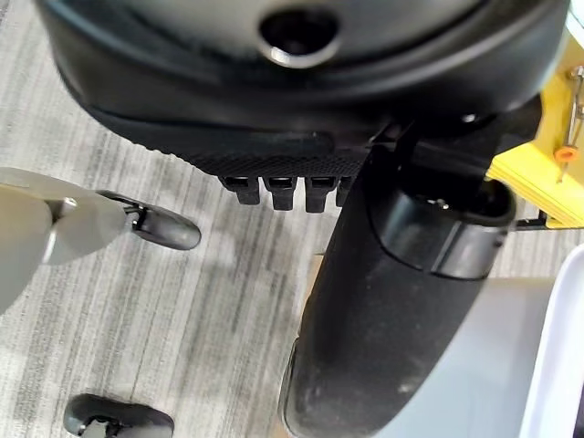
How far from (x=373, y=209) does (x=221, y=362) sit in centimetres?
63.3

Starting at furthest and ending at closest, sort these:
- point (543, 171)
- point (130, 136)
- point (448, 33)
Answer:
point (543, 171) > point (130, 136) > point (448, 33)

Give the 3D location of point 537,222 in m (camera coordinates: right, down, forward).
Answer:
(0.745, -0.031, 0.884)

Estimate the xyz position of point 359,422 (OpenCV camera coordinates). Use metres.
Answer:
(0.018, 0.063, 0.091)

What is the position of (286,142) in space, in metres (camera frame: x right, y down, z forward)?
(-0.004, -0.020, 0.062)

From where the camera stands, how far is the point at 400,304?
0.069 meters

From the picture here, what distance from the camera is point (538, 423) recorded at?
0.716 feet

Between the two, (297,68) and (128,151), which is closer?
(297,68)

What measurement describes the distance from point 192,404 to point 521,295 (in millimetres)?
614

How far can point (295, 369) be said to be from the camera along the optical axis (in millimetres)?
95

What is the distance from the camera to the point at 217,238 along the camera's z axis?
0.590m

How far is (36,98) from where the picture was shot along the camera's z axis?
0.480m

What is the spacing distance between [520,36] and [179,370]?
2.213 feet

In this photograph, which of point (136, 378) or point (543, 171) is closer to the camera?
point (136, 378)

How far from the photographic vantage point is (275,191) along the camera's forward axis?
17.0 cm

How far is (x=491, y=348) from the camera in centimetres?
27.3

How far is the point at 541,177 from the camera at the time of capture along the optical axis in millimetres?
673

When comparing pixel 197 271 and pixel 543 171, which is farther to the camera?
pixel 543 171

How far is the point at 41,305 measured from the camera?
490mm

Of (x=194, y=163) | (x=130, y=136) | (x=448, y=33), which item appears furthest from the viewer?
(x=194, y=163)

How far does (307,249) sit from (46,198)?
489 millimetres

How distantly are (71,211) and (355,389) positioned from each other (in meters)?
0.329

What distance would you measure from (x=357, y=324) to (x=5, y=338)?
68.4cm
